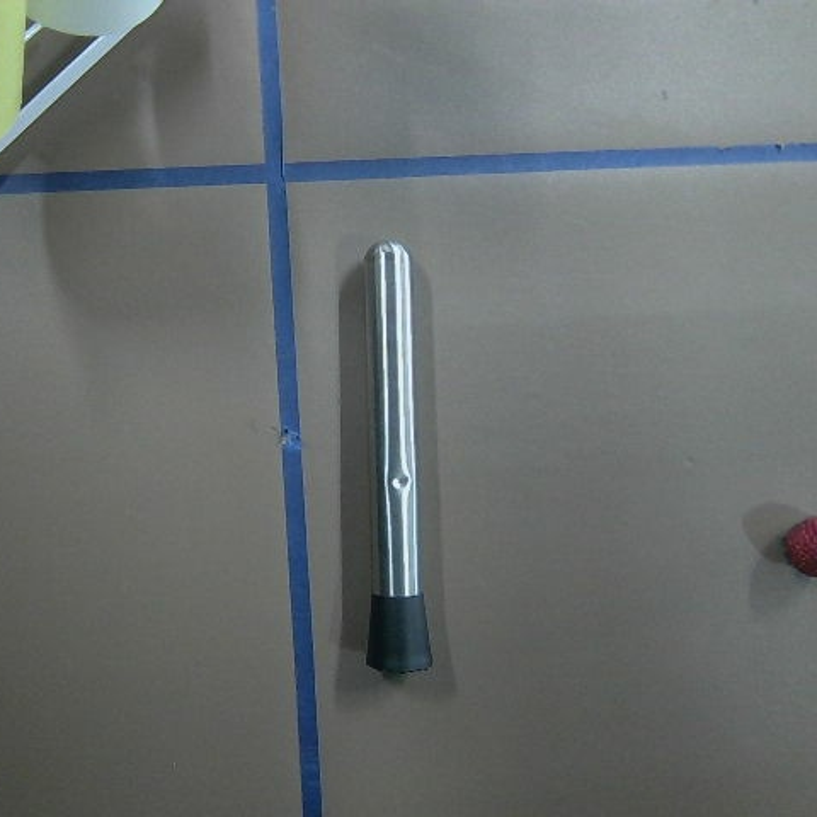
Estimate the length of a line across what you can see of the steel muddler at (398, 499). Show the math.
True size ≈ 20.7 cm
Opposite edges: (397, 244), (399, 676)
Size in the image = √((399 - 397)² + (676 - 244)²) = 432 px
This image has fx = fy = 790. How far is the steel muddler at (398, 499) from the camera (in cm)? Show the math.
Depth = focal length × true size / size in the image = 790 × 20.7 / 432 = 37.9 cm
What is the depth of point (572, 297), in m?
0.41
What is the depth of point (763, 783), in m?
0.41
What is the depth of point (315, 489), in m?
0.40
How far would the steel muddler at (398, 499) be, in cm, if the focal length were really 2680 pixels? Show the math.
Depth = focal length × true size / size in the image = 2680 × 20.7 / 432 = 128.4 cm
